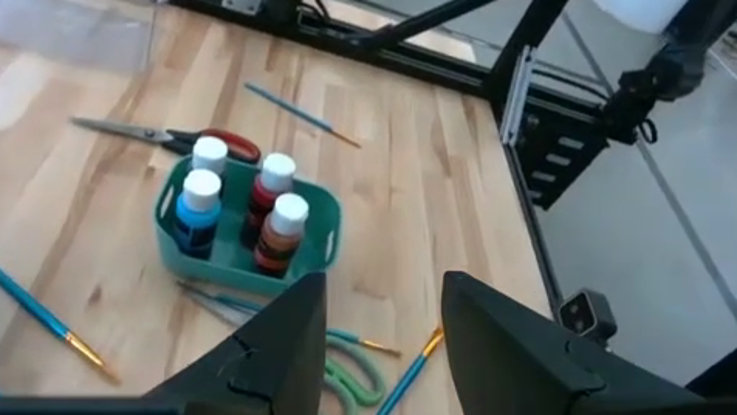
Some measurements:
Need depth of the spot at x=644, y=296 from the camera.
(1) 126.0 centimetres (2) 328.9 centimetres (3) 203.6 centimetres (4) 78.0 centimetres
3

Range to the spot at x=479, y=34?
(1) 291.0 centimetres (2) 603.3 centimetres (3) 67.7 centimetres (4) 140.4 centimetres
1

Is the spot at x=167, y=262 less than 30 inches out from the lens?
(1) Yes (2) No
1

